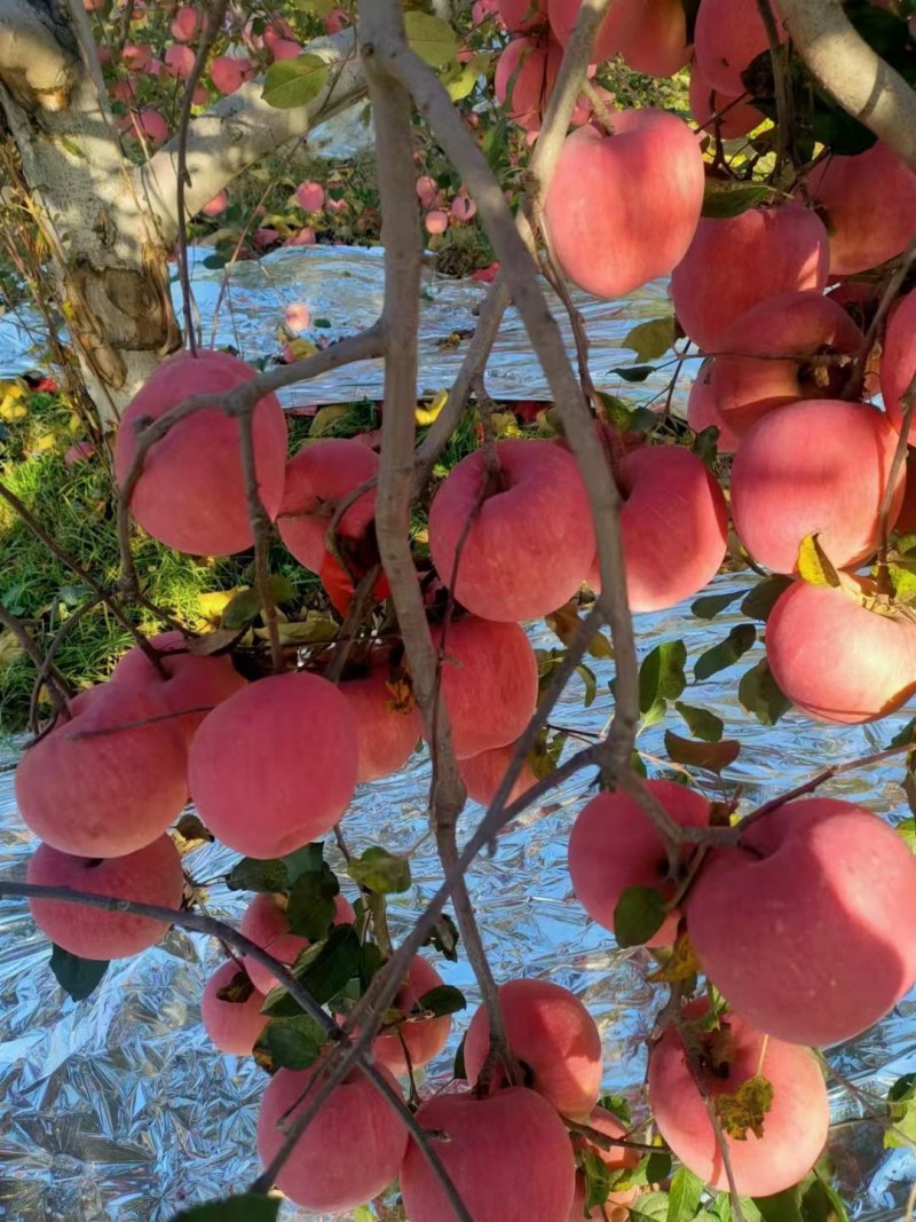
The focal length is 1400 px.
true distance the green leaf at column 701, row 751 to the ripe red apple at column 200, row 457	0.31 metres
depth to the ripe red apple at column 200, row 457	0.59 metres
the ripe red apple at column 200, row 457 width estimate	0.09 metres
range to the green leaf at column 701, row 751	0.74 metres
